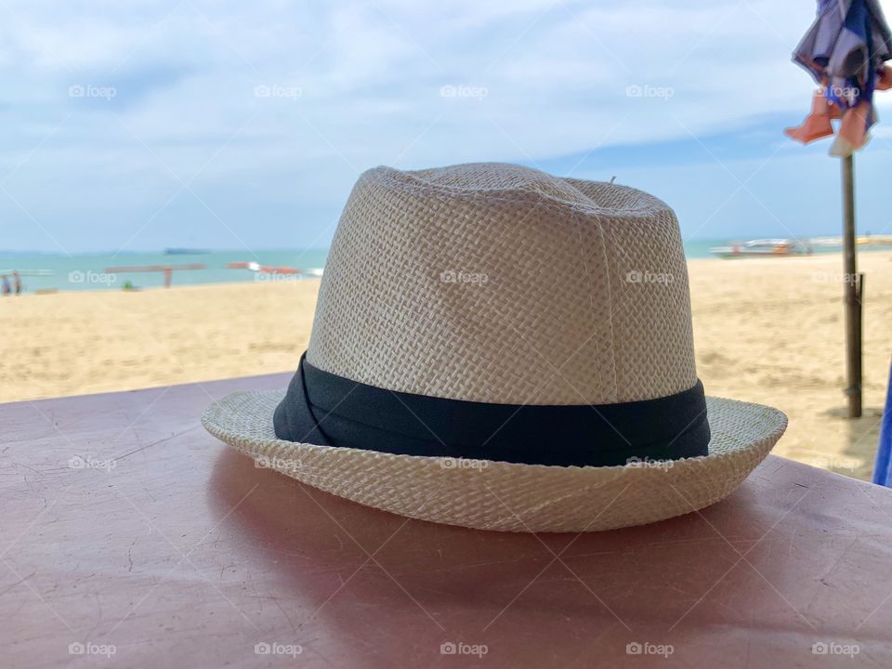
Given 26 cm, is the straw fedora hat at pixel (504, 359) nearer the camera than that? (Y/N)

N.

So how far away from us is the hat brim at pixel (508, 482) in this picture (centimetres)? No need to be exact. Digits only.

47

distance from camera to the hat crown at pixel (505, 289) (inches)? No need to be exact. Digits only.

20

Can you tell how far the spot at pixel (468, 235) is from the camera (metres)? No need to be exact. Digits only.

0.50

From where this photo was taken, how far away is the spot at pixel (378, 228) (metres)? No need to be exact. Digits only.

0.53

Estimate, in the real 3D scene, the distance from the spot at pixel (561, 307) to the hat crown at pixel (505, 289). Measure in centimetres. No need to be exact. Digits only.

3

